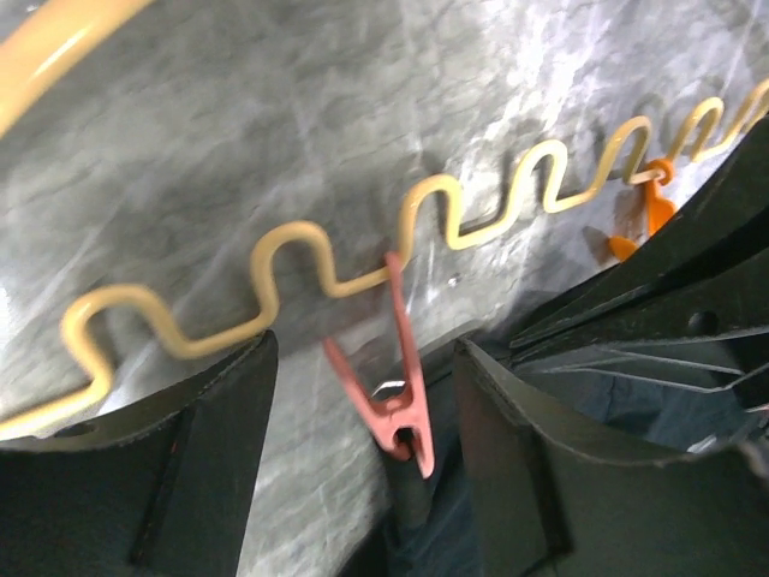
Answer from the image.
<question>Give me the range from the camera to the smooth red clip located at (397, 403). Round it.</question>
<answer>17 centimeters.</answer>
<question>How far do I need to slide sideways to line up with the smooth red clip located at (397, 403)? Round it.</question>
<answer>1 centimeter right.</answer>
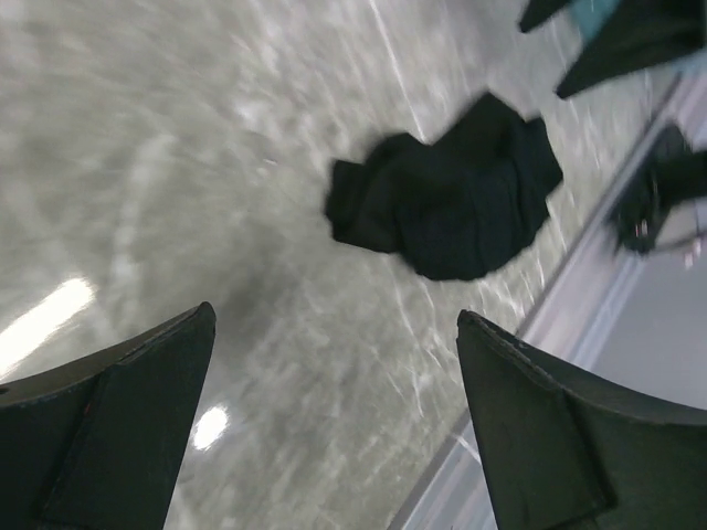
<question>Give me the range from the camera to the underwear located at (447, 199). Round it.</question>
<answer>31 centimeters.</answer>
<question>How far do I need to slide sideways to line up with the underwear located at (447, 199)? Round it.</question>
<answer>7 centimeters right.</answer>
